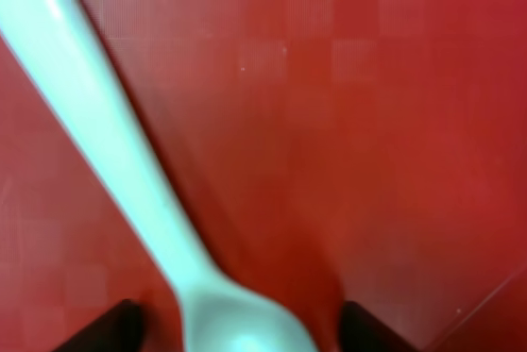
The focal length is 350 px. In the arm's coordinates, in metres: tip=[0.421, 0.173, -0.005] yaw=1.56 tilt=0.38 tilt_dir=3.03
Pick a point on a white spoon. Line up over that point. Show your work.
White spoon: pixel (249, 346)
Where the gripper would land: (236, 317)
Offset right in the picture ≈ 0.004 m
Offset up in the picture ≈ -0.006 m
Picture right, in the arm's axes = (cos(yaw), sin(yaw)) = (cos(1.56), sin(1.56)) = (0.011, 1.000)
Picture up, in the arm's axes = (-sin(yaw), cos(yaw)) = (-1.000, 0.011)
Move = offset right · picture right + offset up · picture up = 0.004 · (0.011, 1.000) + (-0.006) · (-1.000, 0.011) = (0.006, 0.004) m
Target = tip + move = (0.421, 0.173) + (0.006, 0.004) = (0.427, 0.177) m
Length of the move = √(0.006² + 0.004²) = 0.007 m
Lined up before the move (within 0.02 m)? 0.007 < 0.02, so yes
